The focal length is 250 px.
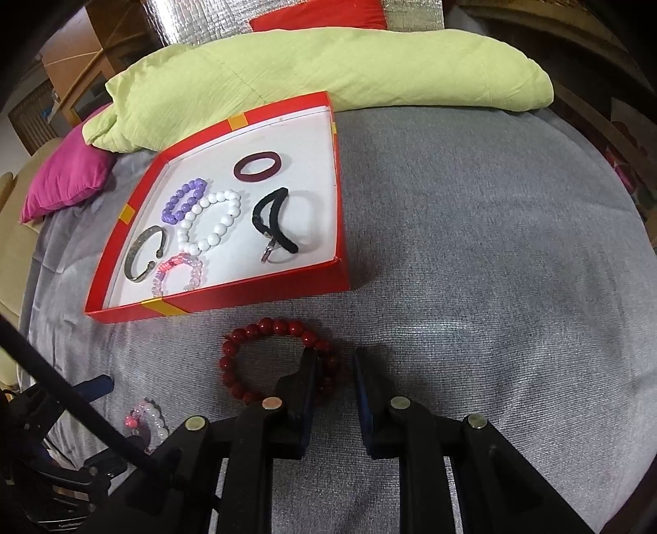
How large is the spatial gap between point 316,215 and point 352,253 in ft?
0.13

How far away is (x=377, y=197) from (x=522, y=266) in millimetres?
114

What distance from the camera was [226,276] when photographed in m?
0.16

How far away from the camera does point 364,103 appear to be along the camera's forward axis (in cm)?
24.8

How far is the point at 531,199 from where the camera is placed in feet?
0.50

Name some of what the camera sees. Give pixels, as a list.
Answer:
- red bead bracelet (263, 357)

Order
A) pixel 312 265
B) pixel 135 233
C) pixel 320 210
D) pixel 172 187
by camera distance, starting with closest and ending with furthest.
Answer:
pixel 312 265 < pixel 320 210 < pixel 135 233 < pixel 172 187

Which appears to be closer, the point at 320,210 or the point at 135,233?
the point at 320,210

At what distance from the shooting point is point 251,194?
0.651 ft

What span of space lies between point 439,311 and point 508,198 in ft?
0.40

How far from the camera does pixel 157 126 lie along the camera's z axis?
0.28 metres

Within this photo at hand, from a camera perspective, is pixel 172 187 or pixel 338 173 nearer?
pixel 338 173

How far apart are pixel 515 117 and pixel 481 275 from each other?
28.6cm

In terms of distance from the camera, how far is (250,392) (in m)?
0.13

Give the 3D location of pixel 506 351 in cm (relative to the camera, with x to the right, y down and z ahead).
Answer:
(9.4, 3.4, 11.0)

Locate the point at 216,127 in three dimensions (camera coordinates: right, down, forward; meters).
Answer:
(-0.160, -0.222, 0.265)

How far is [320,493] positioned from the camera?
97 mm

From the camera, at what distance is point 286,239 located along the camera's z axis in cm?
14.7
